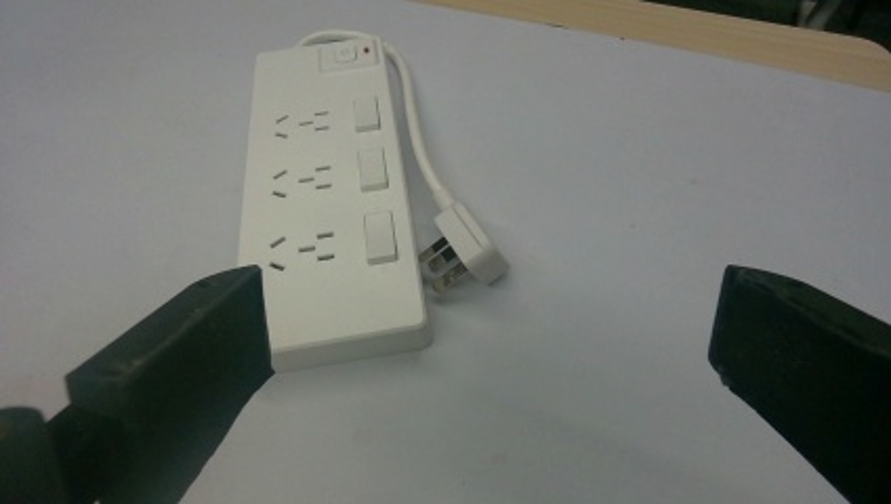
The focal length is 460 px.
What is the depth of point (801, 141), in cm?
27.2
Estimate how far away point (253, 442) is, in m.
0.20
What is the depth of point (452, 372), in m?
0.21
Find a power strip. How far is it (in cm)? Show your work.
Pixel: (326, 215)
Edges: (242, 216), (406, 190)
Apparent span = √((406 − 242)² + (216 − 190)²) = 166 px
Real span ≈ 8.4 cm
Distance from the camera = focal length × real span ÷ apparent span = 460 × 8.4 ÷ 166 = 23.3 cm
